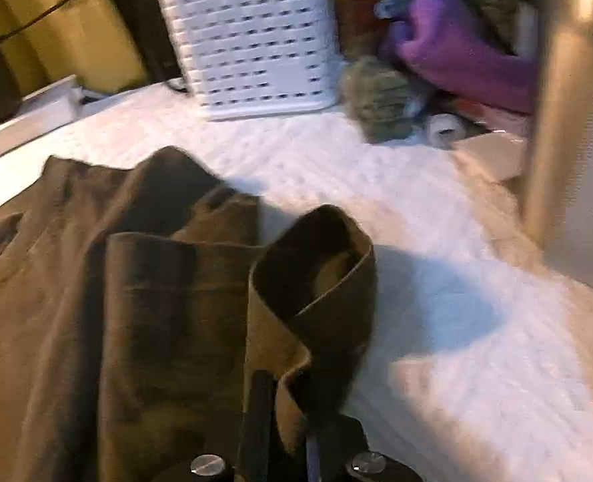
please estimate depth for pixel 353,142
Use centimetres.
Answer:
That's 22.4cm.
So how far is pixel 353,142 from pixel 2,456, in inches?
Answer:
It comes to 9.0in.
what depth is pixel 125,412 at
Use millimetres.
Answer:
Roughly 117mm.
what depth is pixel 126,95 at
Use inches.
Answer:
It's 13.3in away.
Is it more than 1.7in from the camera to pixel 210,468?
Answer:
yes
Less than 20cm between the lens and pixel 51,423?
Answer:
yes
